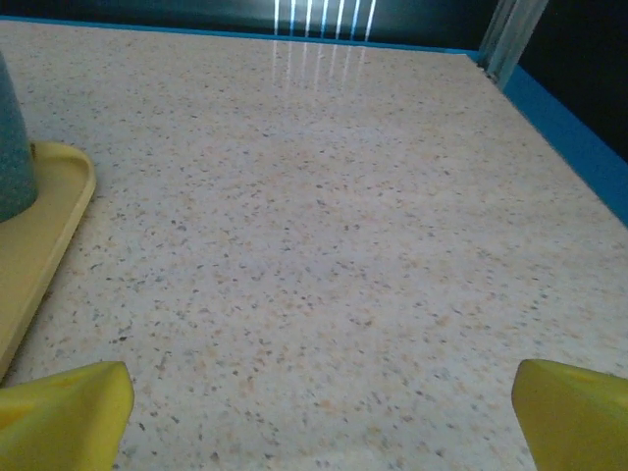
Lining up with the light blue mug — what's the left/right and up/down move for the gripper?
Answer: 0.151 m to the left and 0.012 m up
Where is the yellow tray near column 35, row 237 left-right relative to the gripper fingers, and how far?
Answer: 0.143 m to the left
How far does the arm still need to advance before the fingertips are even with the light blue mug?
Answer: 0.113 m
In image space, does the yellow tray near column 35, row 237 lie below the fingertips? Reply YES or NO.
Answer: NO
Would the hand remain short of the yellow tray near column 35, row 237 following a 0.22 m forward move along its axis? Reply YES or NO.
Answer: NO
